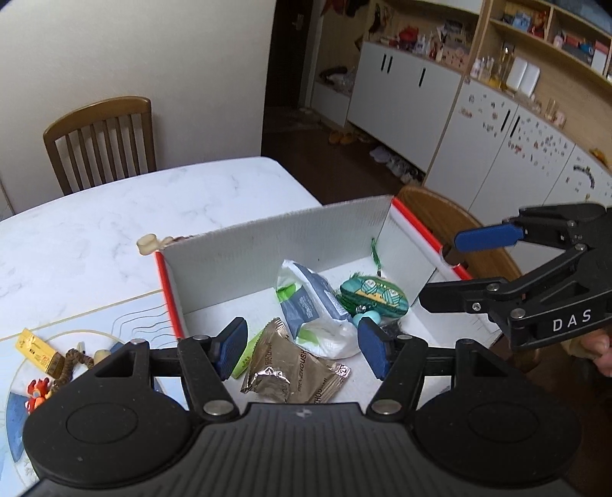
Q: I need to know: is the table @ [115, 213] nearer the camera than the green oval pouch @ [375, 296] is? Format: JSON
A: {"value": false}
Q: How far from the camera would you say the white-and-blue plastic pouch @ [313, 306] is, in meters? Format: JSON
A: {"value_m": 0.294}
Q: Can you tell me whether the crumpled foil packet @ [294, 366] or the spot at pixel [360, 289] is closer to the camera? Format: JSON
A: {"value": "crumpled foil packet @ [294, 366]"}
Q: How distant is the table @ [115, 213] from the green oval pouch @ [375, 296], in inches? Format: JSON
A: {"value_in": 16.9}
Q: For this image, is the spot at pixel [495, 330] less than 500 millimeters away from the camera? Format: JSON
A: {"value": true}
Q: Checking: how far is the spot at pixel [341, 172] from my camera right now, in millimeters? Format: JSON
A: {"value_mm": 2103}
